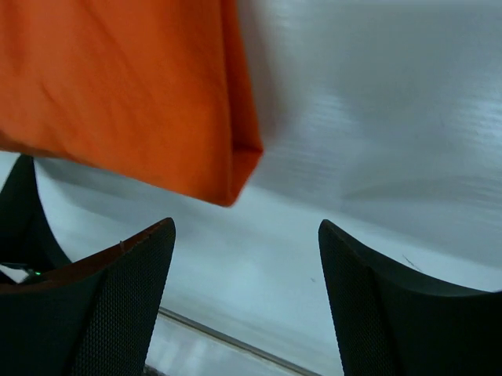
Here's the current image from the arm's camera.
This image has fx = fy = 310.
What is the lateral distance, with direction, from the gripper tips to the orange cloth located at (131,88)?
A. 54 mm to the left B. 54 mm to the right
A. 54 mm to the left
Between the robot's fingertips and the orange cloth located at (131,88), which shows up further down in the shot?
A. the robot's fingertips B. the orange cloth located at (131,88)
A. the robot's fingertips
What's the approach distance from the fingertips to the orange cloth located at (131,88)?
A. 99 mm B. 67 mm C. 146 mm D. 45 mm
D. 45 mm
